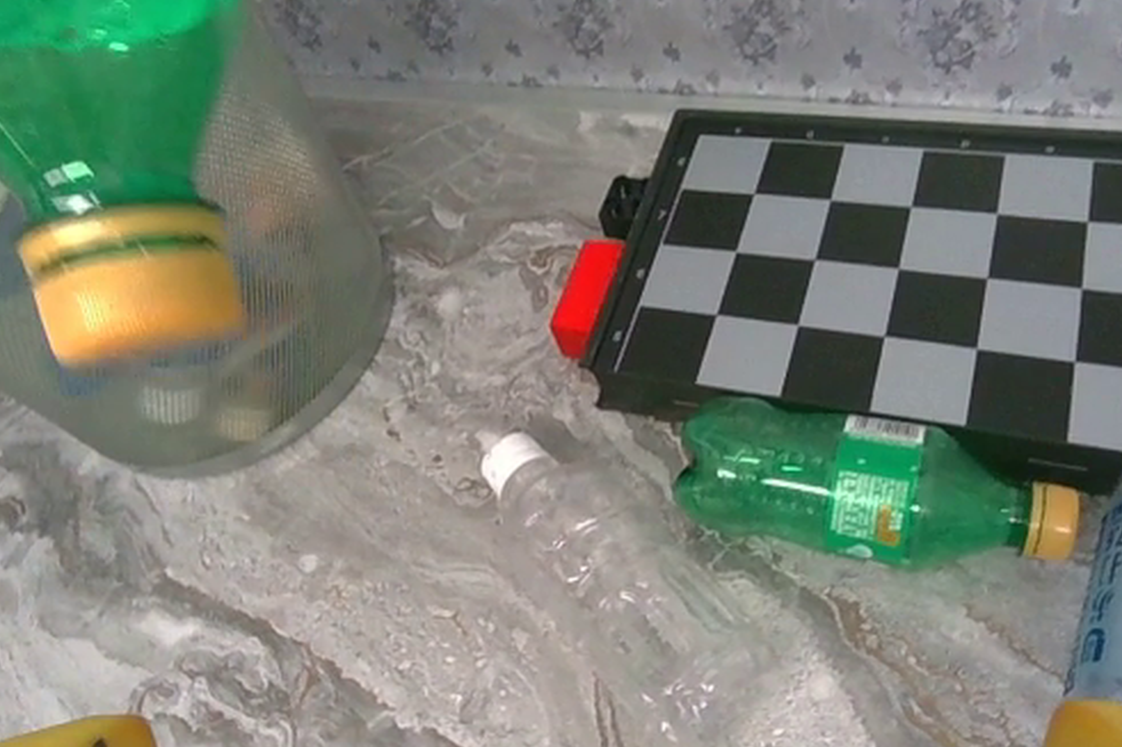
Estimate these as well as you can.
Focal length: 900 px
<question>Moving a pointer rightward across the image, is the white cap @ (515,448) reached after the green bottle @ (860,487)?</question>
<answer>No</answer>
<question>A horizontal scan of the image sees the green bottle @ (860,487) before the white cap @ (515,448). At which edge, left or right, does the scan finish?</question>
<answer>Left</answer>
